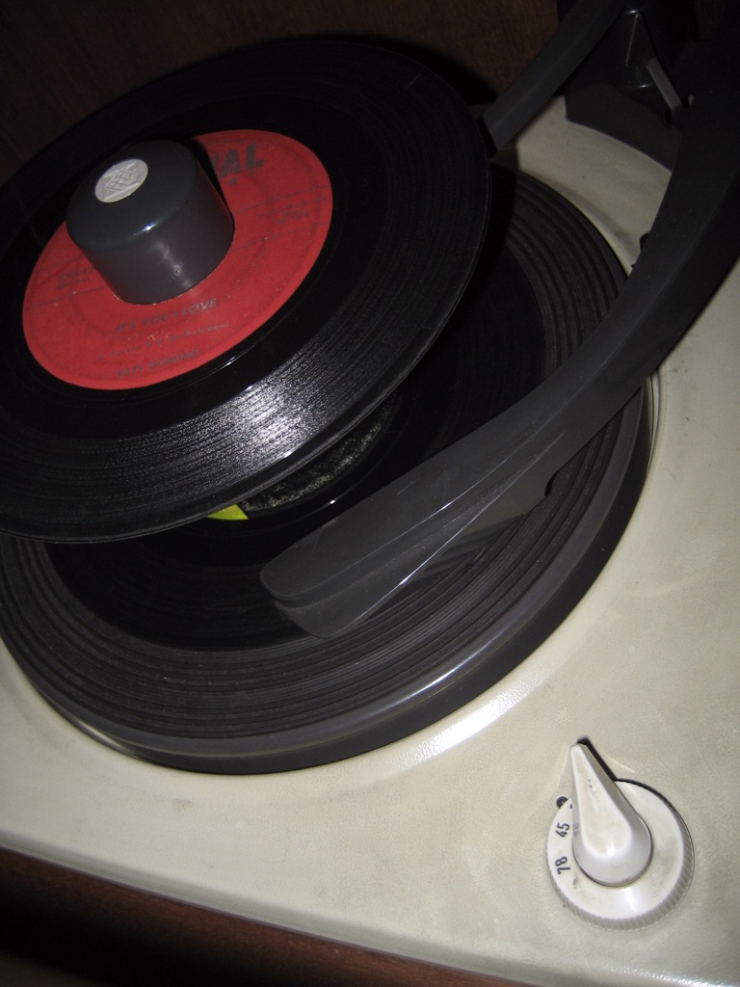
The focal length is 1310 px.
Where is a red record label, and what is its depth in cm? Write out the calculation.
Pixel: (203, 311)
Endpoints: (43, 367), (328, 180)
Span in the image = √((328 - 43)² + (367 - 180)²) = 341 px
Real span ≈ 8.9 cm
Depth = focal length × real span / span in the image = 1310 × 8.9 / 341 = 34.2 cm
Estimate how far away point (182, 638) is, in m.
0.334
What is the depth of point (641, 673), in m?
0.300
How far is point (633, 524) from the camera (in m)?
0.323
